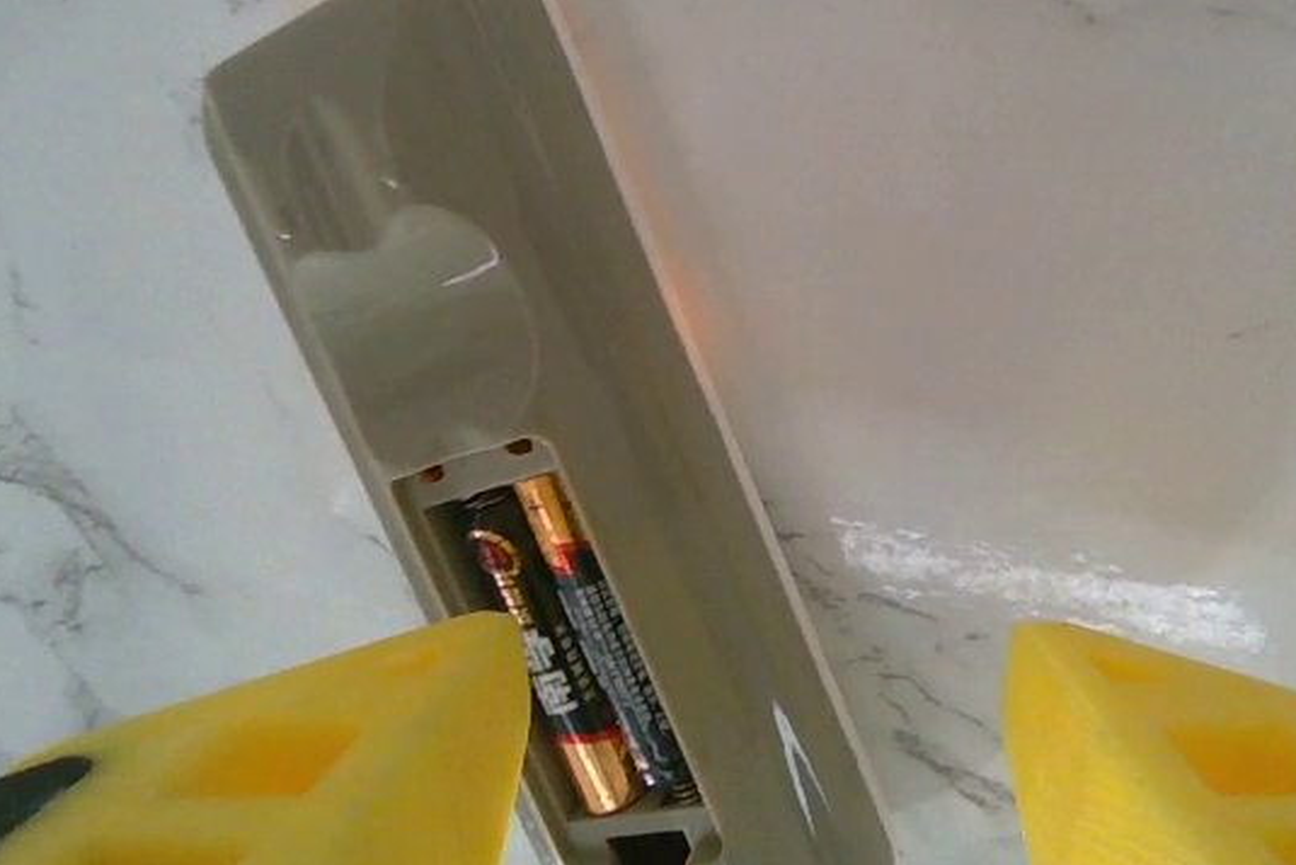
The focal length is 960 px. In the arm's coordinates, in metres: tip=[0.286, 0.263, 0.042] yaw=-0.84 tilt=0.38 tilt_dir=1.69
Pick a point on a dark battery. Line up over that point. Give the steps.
Dark battery: pixel (585, 592)
Where the gripper would land: (844, 529)
Offset right in the image ~ -0.026 m
Offset up in the image ~ -0.004 m
Image right, in the arm's axes = (cos(yaw), sin(yaw)) = (cos(-0.84), sin(-0.84)) = (0.667, -0.745)
Image up, in the arm's axes = (-sin(yaw), cos(yaw)) = (0.745, 0.667)
Move = offset right * image right + offset up * image up = -0.026 * (0.667, -0.745) + (-0.004) * (0.745, 0.667) = (-0.020, 0.017) m
Goal = tip + move = (0.286, 0.263) + (-0.020, 0.017) = (0.266, 0.280) m
Length of the move = sqrt((-0.020)**2 + 0.017**2) = 0.026 m
Lined up already (within 0.02 m)? 0.026 >= 0.02, so no
